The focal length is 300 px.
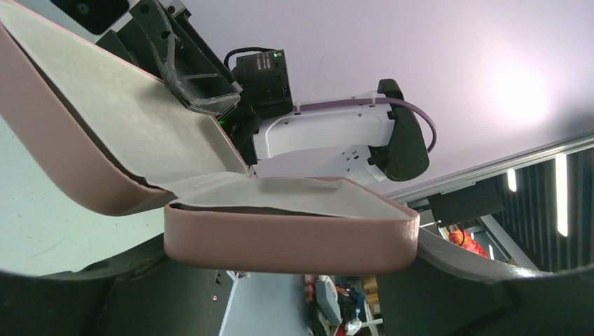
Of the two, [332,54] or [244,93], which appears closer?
[244,93]

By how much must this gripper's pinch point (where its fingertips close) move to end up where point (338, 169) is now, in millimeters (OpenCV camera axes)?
(64, -18, 323)

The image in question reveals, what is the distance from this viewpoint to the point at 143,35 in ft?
0.755

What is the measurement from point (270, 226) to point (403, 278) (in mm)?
46

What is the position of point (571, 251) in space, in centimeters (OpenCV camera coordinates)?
(264.8, 79.9, 289.0)

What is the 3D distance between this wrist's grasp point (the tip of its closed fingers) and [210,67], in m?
0.145

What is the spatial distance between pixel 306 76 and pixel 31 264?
63.6 cm

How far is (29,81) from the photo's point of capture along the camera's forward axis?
0.085 m

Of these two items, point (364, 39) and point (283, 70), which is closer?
point (283, 70)

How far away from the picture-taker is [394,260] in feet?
0.231

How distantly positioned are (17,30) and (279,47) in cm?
68.5

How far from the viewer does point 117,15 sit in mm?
246

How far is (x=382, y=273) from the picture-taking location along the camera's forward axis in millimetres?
71

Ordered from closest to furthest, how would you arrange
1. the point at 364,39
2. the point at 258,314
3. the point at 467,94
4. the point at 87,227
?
the point at 87,227, the point at 258,314, the point at 364,39, the point at 467,94

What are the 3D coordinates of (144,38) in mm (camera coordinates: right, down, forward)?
(-119, -101, 230)

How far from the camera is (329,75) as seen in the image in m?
0.753

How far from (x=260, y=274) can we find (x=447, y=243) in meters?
0.673

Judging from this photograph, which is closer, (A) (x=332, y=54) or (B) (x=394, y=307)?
(B) (x=394, y=307)

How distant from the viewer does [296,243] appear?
70 millimetres

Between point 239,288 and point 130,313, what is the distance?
586mm

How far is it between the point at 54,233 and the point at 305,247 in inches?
13.58

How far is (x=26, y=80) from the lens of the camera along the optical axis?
8.5 centimetres

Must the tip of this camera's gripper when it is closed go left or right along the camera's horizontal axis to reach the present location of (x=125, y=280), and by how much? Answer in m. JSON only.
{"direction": "left", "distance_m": 0.033}

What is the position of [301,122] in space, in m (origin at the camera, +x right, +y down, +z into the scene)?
(0.004, -0.056, 0.366)

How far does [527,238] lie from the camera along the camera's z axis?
137.06 inches

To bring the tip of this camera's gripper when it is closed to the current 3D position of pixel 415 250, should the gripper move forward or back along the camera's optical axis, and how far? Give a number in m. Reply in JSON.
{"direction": "back", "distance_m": 0.071}

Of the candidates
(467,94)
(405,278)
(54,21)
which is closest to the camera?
(405,278)
